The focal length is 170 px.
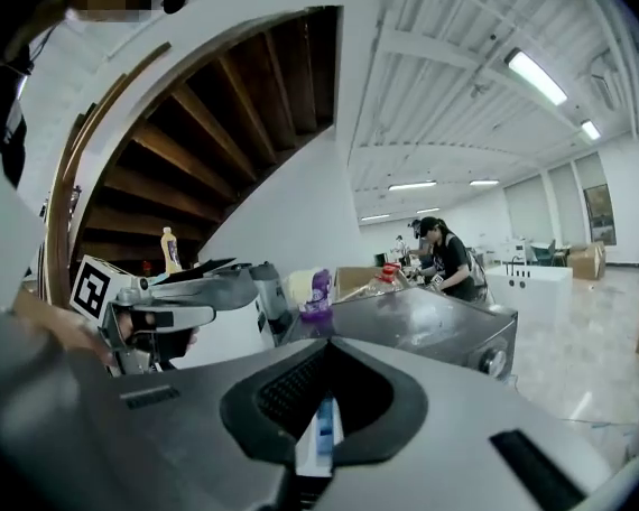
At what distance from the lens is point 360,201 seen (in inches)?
165.00

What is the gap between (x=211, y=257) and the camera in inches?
64.78

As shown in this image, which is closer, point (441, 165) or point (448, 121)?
point (448, 121)

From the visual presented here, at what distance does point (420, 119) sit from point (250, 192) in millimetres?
2289

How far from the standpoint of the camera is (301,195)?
1678mm

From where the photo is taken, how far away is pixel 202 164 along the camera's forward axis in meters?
1.040

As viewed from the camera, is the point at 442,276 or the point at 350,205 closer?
the point at 442,276

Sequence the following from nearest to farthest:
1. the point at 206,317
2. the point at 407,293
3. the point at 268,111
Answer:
the point at 206,317
the point at 407,293
the point at 268,111

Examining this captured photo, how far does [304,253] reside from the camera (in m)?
1.712

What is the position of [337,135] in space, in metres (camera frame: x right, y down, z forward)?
(0.191, -1.318, 1.624)

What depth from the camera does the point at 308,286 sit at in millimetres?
583

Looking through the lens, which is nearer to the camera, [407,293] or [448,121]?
[407,293]

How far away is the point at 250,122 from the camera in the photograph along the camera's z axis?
979 millimetres

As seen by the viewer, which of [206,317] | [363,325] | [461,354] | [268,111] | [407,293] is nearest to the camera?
[206,317]

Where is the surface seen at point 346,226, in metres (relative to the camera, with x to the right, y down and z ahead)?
(0.288, -0.302, 1.758)

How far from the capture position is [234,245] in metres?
1.653

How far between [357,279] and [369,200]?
11.152 feet

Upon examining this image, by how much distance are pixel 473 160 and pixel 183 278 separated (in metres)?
4.754

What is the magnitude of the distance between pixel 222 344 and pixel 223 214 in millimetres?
1531

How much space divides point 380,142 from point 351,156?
0.491 metres

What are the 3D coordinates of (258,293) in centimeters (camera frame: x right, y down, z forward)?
(-27.4, 16.8, 73.1)

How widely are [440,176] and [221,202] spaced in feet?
15.009

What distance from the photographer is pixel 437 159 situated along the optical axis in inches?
104.09
